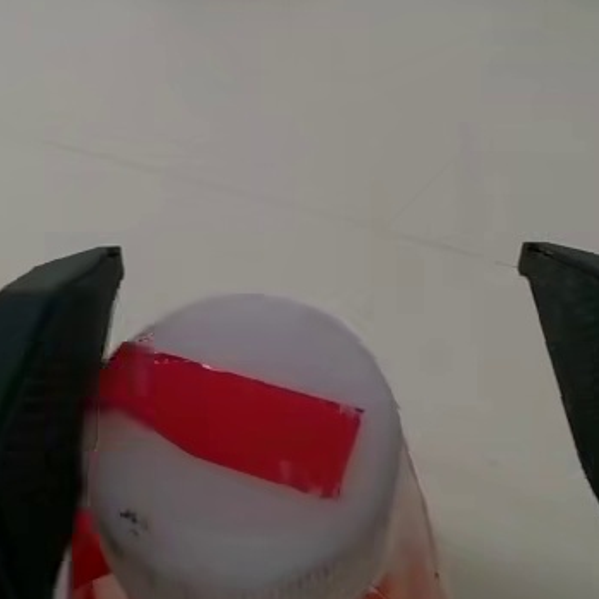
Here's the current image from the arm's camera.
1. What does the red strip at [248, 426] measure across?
11 mm.
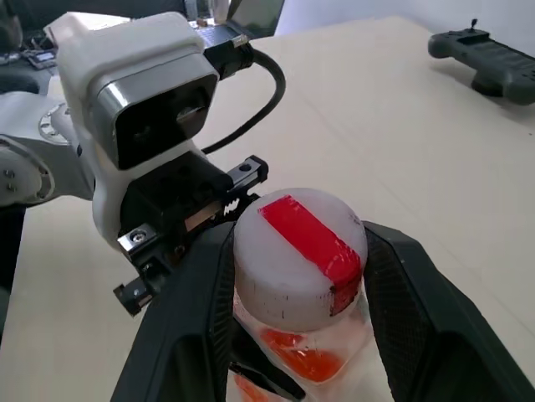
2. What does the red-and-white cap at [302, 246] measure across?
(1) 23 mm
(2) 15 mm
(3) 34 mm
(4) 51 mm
(3) 34 mm
